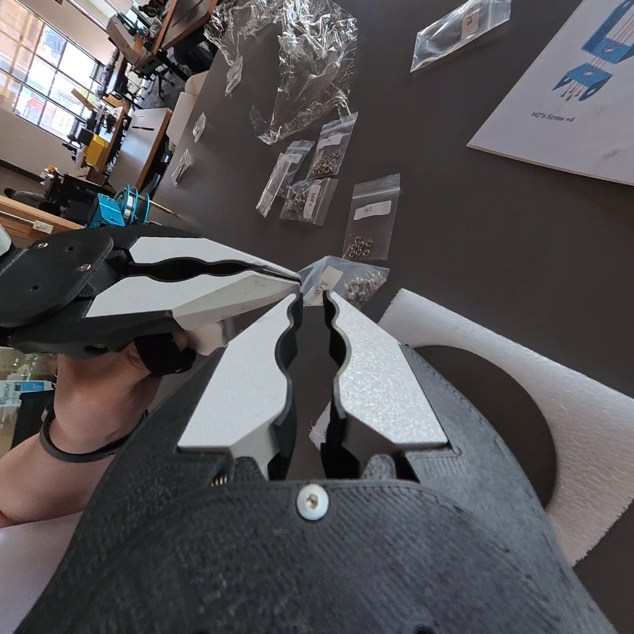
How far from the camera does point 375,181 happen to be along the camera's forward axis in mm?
206

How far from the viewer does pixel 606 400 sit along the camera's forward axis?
0.328ft

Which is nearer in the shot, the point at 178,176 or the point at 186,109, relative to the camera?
the point at 178,176

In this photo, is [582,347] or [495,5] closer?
[582,347]

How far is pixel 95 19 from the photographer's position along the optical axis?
4537mm

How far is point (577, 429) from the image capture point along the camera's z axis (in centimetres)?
10.3

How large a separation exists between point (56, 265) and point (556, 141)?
0.273 m

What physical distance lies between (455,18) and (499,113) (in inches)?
3.95

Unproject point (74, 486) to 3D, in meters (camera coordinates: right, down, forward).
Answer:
(-0.230, 0.161, 0.252)

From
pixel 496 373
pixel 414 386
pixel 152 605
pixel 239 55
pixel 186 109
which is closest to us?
pixel 152 605

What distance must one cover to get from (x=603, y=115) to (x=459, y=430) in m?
0.173

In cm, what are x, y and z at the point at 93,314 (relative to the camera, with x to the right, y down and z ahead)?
(-10.6, -0.1, 12.6)

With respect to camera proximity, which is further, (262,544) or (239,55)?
(239,55)

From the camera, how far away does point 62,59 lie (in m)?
4.622

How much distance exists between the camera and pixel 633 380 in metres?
0.105

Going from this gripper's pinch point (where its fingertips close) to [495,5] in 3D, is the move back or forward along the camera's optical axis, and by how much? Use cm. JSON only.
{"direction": "forward", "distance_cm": 2.1}

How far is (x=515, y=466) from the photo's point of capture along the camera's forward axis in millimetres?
60

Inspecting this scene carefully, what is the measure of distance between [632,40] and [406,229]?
129 mm

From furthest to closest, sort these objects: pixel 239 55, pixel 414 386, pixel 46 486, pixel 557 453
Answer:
pixel 239 55
pixel 46 486
pixel 557 453
pixel 414 386

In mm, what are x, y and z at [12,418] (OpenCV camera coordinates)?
(-2664, 892, 2329)

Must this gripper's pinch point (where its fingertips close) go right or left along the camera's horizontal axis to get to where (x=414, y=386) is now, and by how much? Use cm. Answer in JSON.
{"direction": "right", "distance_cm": 3.1}

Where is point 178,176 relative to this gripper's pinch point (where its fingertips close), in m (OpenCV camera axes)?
(-0.258, -0.250, 0.346)

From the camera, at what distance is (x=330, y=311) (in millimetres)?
126

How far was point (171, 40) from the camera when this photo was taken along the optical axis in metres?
2.351

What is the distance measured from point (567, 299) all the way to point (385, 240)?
0.348 ft

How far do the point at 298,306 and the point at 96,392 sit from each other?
13.8 centimetres

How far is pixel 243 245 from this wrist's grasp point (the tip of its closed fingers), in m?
0.192
